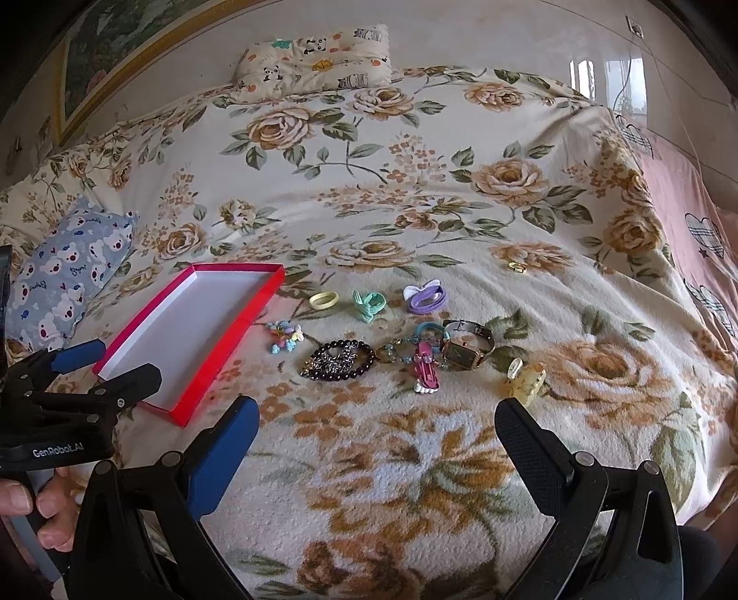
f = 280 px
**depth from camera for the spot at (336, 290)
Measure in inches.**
About 15.2 inches

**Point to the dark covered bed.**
I can't find the dark covered bed in this picture.

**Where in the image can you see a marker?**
This image doesn't seem to have a marker in it.

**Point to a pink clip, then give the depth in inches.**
(425, 366), 9.8 inches

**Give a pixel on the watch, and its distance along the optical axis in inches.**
(466, 349), 9.5 inches

